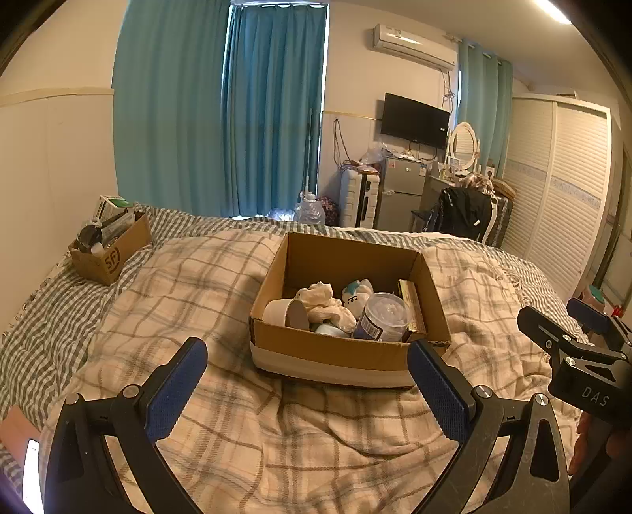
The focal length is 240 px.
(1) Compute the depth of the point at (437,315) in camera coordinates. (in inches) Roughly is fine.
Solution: Its depth is about 11 in.
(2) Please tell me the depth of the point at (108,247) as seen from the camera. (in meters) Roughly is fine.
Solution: The point at (108,247) sits about 0.42 m away.
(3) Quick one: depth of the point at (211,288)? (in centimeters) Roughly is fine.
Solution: About 35 cm.
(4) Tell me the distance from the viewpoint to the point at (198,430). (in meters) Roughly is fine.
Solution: About 0.17 m from the camera.
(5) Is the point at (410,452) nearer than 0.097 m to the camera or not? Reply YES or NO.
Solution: NO
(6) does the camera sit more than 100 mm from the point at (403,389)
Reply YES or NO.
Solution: YES
